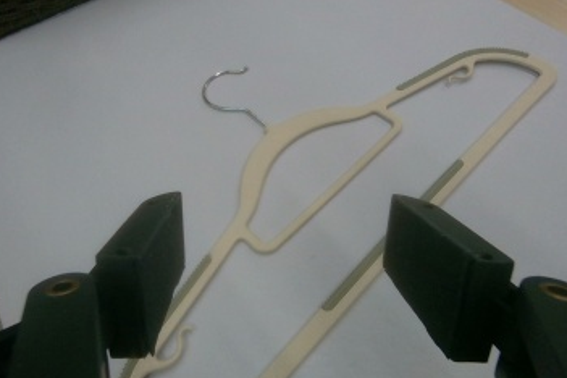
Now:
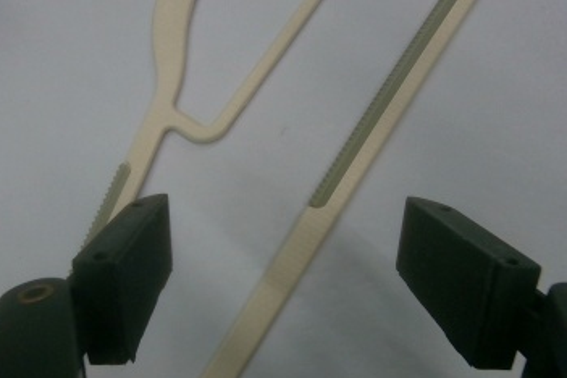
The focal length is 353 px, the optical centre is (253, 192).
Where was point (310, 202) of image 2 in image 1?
[323, 306]
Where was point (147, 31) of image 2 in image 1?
[238, 176]
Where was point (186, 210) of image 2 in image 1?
[242, 294]
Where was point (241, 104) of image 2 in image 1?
[289, 234]
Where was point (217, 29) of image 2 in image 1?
[281, 185]
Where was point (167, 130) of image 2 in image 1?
[239, 239]
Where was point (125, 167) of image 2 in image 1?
[208, 257]
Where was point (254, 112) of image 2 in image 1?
[296, 241]
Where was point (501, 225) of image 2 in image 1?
hidden
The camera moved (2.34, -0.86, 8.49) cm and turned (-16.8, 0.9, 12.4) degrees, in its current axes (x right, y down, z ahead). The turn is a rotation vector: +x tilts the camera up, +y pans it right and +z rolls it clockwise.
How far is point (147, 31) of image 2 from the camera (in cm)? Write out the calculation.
Same point in image 1: (238, 176)
Lens distortion: small
Without the rotation = (238, 176) rotated by (16.8, -0.9, -12.4) degrees = (216, 73)
Disparity in x = 216 - 147 = 69 px
Pixels from centre = 216 - 253 = -37 px
Depth = (focal length * move right - pixels from centre * move ahead) / disparity = (353 * 2.34 - (-37) * 8.49) / 69 = (826.02 - (-314.13)) / 69 = 1140.15 / 69 = 16.5 cm
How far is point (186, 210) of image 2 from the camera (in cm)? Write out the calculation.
Same point in image 1: (242, 294)
Lens distortion: small
Without the rotation = (242, 294) rotated by (16.8, -0.9, -12.4) degrees = (247, 189)
Disparity in x = 247 - 186 = 61 px
Pixels from centre = 247 - 253 = -6 px
Depth = (focal length * move right - pixels from centre * move ahead) / disparity = (353 * 2.34 - (-6) * 8.49) / 61 = (826.02 - (-50.94)) / 61 = 876.96 / 61 = 14.4 cm
